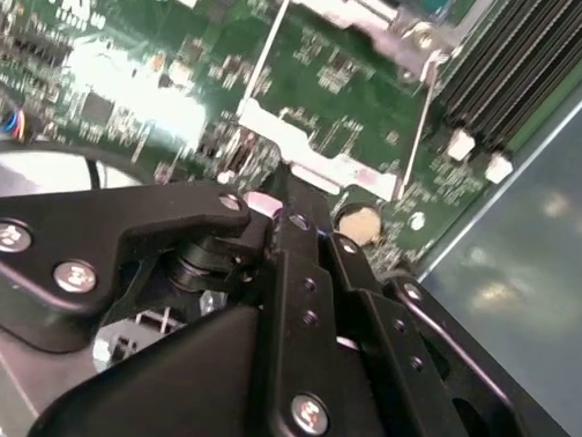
Q1. the camera and point column 165, row 58 less than 20 centimeters apart? Return JSON.
A1. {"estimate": true}

Q2. Which is farther from the spot the photo was taken from, point column 65, row 94 or point column 345, row 320? Return JSON.
A2. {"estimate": "point column 65, row 94"}

Q3. What's the distance from my viewpoint to point column 262, row 81? Use cm. Return JSON.
A3. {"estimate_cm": 17.9}

Q4. So how far away from us is point column 413, row 136 in this picture? Use cm. Return JSON.
A4. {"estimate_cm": 19.6}

Q5. Depth estimate for point column 431, row 177, please. Use cm. Return JSON.
A5. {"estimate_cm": 20.6}

